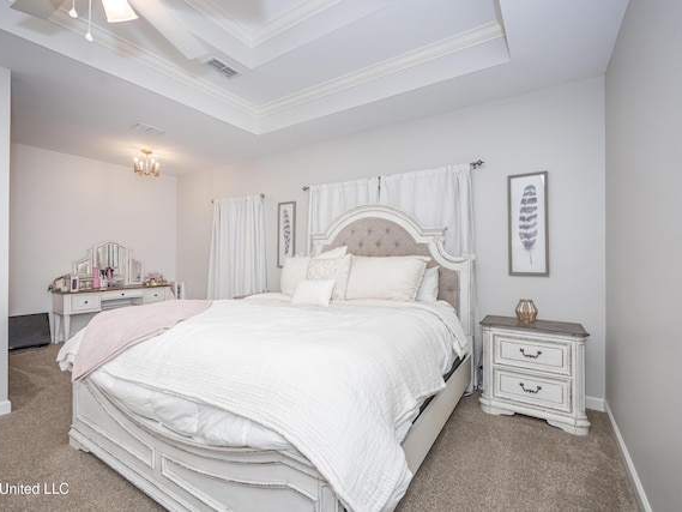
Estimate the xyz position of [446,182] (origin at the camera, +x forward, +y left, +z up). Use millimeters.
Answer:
(3021, -967, 668)

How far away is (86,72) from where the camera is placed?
246 cm

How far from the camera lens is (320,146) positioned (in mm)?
3945

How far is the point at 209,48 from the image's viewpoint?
2.52m

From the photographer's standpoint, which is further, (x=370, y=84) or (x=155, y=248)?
(x=155, y=248)

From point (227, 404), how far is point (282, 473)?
11.9 inches

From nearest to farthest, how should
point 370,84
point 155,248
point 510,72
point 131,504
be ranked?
1. point 131,504
2. point 510,72
3. point 370,84
4. point 155,248

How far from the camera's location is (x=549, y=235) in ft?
8.55

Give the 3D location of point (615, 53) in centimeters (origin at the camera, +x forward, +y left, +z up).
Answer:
(209, -176, 130)

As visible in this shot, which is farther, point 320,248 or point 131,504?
point 320,248

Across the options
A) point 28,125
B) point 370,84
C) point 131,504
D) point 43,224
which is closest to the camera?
point 131,504

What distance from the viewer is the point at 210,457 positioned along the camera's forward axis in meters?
1.31

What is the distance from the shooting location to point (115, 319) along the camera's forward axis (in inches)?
76.7

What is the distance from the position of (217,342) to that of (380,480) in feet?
2.78

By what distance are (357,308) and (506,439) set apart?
1235mm

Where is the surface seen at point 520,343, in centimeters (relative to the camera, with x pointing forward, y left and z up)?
(229, -125, -61)

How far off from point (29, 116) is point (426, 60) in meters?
3.74

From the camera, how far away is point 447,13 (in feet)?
7.31

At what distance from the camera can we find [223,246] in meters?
4.79

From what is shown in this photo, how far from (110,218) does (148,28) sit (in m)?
3.43

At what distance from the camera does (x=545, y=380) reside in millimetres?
2196

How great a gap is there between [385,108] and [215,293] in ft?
11.3

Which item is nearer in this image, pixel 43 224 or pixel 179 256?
pixel 43 224
